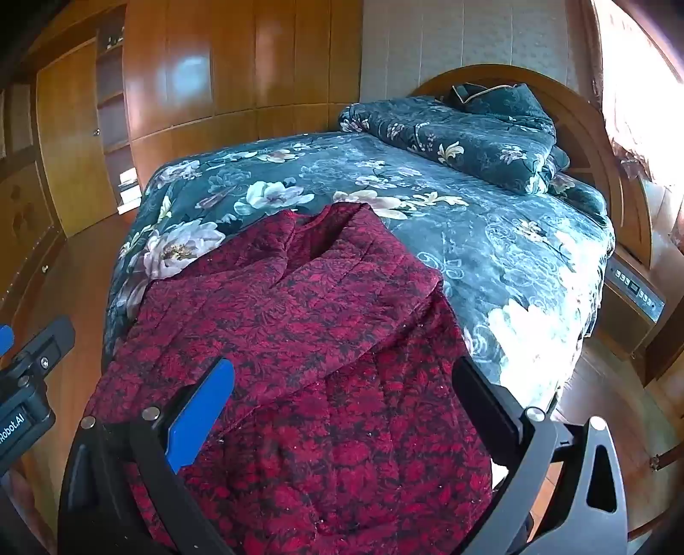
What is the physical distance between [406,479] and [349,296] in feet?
0.611

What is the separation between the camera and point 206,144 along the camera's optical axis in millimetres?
1698

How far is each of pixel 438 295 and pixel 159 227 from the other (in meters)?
0.554

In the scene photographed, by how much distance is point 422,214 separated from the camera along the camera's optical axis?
528mm

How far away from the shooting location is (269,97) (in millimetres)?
1751

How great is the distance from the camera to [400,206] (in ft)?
1.828

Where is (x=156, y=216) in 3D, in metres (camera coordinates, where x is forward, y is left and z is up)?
(0.504, 0.445, 0.168)

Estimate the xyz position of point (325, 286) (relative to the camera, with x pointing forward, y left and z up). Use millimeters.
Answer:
(286, 17, -1)

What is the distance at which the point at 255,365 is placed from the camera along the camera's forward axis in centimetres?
18.2

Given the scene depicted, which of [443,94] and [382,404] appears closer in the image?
[382,404]

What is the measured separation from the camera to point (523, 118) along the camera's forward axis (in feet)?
2.972

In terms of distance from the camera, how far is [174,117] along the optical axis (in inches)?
55.09

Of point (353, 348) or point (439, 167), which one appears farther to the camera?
point (439, 167)

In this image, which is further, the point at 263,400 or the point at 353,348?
the point at 353,348

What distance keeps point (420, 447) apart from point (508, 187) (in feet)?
2.993

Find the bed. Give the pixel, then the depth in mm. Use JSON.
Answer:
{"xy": [491, 238], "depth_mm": 470}

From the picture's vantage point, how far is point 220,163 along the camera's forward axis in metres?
0.834

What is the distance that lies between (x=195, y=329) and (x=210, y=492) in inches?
5.14
